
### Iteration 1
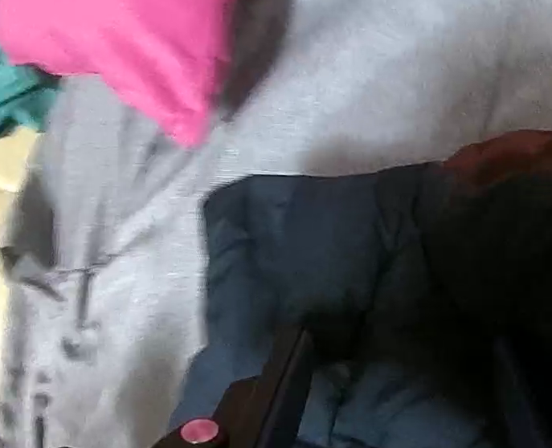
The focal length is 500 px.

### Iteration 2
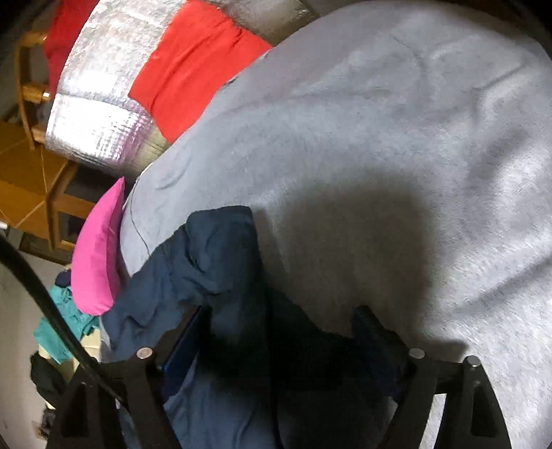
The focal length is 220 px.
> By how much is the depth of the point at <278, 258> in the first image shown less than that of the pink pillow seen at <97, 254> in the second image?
27.2 cm
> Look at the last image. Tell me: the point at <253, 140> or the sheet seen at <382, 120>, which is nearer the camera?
the sheet seen at <382, 120>
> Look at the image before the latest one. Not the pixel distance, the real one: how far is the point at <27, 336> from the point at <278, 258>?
around 45.4 cm
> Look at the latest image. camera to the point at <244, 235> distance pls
around 14.0 cm
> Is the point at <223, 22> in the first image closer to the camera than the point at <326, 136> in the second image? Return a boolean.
false
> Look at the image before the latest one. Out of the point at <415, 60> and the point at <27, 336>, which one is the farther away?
the point at <27, 336>
